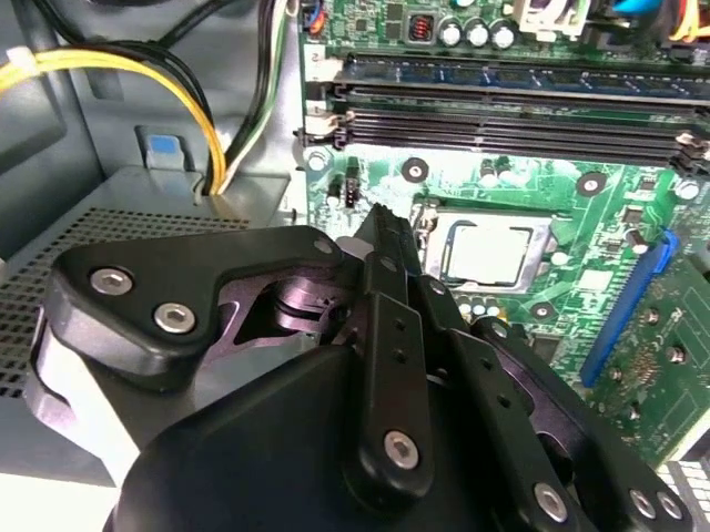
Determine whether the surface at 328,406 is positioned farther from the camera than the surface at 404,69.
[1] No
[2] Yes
[1]
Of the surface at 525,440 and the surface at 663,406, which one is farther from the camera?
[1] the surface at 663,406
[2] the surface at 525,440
[1]
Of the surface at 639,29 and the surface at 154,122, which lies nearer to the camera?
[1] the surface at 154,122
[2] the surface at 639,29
[2]
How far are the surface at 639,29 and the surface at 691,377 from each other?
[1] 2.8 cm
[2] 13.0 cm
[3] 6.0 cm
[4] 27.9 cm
[2]
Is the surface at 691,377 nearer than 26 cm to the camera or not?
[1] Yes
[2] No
[1]
